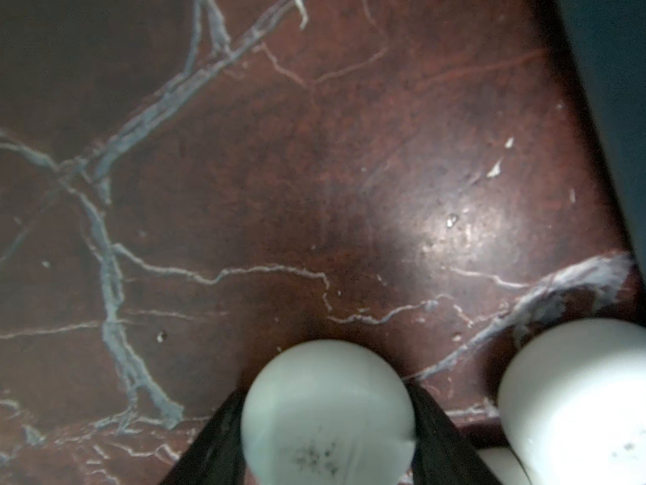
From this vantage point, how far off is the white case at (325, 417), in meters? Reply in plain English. Approximately 0.075 m.
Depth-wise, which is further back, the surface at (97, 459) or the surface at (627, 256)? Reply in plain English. Looks like the surface at (97, 459).
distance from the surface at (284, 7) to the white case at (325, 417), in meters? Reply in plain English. approx 0.091 m
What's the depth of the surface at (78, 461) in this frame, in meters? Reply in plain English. It's roughly 0.108 m from the lens.
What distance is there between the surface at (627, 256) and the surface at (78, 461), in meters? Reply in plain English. My estimate is 0.190 m.
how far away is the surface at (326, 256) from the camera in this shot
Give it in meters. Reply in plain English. I'd say 0.080 m.
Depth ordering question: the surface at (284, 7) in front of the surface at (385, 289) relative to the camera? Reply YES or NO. YES.
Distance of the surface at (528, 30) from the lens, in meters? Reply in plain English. Somewhere near 0.062 m.
